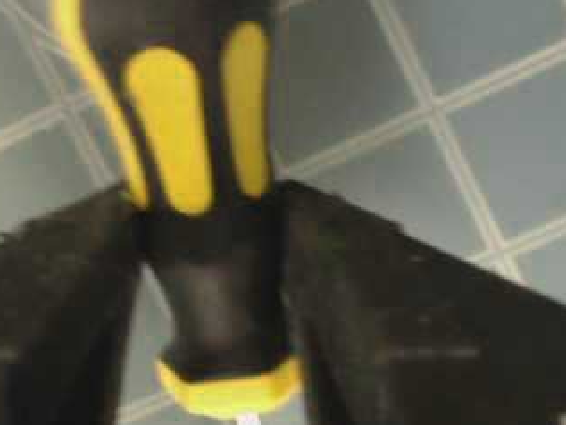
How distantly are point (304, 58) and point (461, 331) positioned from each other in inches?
3.70

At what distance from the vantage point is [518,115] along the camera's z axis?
0.183 m

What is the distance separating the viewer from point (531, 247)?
7.47 inches

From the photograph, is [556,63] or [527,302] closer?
[527,302]

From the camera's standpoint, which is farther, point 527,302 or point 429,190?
point 429,190

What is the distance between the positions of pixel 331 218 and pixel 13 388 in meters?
0.052

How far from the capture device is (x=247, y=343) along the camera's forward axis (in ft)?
0.463

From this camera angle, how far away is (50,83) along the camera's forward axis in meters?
0.188

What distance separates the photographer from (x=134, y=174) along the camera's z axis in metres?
0.136

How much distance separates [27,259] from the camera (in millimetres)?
115

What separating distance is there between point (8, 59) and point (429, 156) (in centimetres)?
7.0

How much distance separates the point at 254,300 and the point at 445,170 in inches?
2.26

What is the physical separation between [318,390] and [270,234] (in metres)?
0.021

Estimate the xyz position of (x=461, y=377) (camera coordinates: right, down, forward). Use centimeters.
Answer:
(1.3, 1.2, 8.7)

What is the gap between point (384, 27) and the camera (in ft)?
0.593

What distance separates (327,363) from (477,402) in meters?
0.039

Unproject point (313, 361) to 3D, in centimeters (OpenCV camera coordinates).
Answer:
(0.3, 1.6, 13.0)

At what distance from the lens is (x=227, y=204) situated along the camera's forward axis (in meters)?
0.135

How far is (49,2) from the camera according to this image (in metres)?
0.185

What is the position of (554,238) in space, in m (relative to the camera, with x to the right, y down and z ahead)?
(0.043, 0.004, 0.189)

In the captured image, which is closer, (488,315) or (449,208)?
(488,315)
